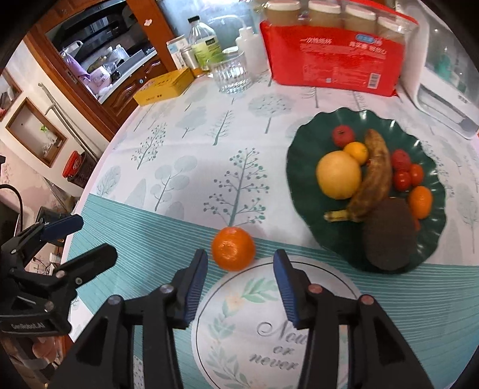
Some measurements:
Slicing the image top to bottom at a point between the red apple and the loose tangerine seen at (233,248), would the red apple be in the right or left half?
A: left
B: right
B

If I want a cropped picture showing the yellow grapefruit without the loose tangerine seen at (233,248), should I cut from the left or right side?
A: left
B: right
A

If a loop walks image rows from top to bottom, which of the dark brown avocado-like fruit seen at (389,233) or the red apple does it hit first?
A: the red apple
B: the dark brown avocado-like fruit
A

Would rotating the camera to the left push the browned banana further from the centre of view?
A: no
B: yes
B

